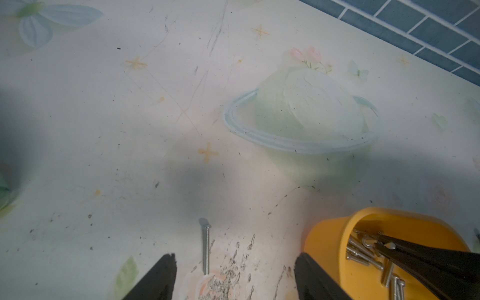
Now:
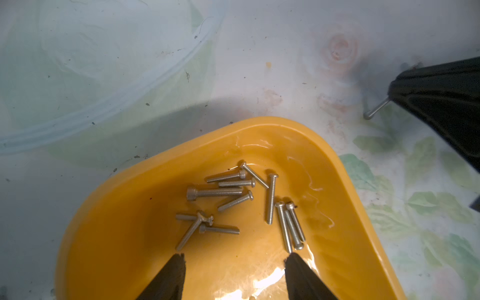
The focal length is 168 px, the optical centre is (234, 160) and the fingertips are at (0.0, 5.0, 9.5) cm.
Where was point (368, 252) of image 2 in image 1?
out of view
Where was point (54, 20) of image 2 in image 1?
[294, 84]
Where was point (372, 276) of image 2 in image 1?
out of view
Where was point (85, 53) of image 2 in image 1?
[303, 110]
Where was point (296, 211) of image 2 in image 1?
[404, 289]
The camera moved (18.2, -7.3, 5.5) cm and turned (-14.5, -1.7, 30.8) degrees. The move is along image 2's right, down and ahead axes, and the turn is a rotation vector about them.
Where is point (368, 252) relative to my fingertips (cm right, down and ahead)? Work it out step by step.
Same point in image 1: out of view, so can't triangulate
Depth by eye ~ 9.7 cm
Right of the camera ~ 7.8 cm
Down from the camera ~ 5.0 cm
From the fingertips = (right, down, depth) - fingertips = (7.8, 5.0, 9.7) - (0.0, 5.0, 9.5) = (7.8, 0.0, 0.2) cm
Would closing now pinch that exact spot? no
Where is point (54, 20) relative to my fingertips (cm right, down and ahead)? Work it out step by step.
Same point in image 1: (294, 84)
Lens distortion: small
Without the rotation = (294, 84) rotated by (14.5, 1.7, -30.8) degrees = (242, -2)
Parallax in x = 242 - 54 = 188 px
Pixels from centre = 242 - 234 = 8 px
Depth = (focal length * move right - pixels from centre * move ahead) / parallax = (168 * 18.2 - 8 * 5.5) / 188 = (3057.6 - 44) / 188 = 3013.6 / 188 = 16.0 cm
Right of the camera ~ -17.0 cm
Down from the camera ~ -12.5 cm
From the fingertips = (right, down, depth) - fingertips = (-17.0, -12.5, 16.0) - (0.0, 5.0, 9.5) = (-17.0, -17.5, 6.5) cm
Would closing now pinch that exact spot? no
